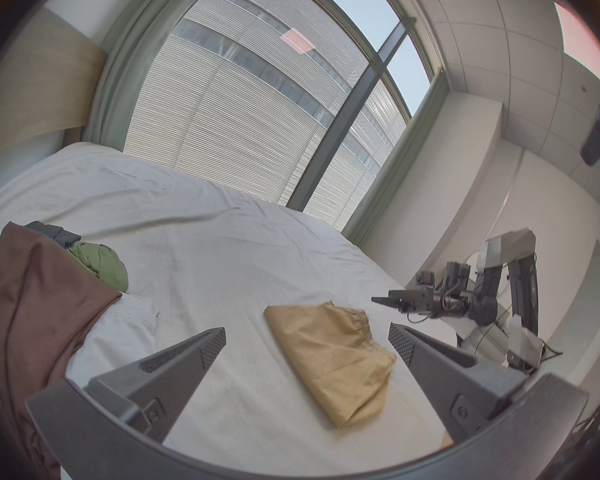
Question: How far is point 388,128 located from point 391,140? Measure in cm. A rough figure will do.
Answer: 14

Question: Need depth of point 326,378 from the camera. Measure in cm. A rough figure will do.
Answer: 23

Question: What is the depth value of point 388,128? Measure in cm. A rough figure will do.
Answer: 159

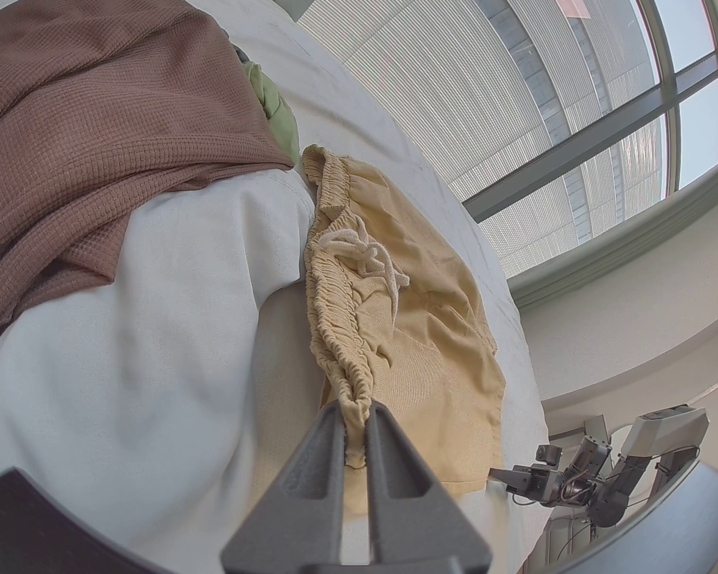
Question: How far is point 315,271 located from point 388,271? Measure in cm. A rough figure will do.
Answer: 6

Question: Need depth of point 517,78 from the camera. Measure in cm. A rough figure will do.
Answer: 81

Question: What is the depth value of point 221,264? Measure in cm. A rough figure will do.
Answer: 11

